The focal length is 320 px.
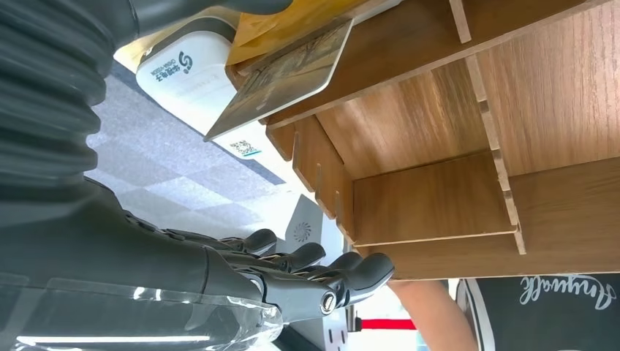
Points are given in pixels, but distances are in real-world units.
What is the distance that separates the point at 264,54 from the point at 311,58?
0.130 ft

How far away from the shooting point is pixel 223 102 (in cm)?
23.7

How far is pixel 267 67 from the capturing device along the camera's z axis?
14.5cm

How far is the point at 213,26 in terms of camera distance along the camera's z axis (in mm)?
200

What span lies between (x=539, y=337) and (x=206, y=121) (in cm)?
73.5

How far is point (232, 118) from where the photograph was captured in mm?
118

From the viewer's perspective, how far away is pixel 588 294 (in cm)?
62.5

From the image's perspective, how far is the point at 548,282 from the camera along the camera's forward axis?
2.158 feet

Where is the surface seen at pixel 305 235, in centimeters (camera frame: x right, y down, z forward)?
(-1.6, 27.0, 151.2)

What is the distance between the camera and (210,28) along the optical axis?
199mm

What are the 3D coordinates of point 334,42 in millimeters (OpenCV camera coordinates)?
(9, -50, 115)

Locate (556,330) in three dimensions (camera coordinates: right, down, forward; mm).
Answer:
(483, 296, 609)

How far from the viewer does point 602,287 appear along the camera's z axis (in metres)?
0.63

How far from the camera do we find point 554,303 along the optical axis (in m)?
0.63
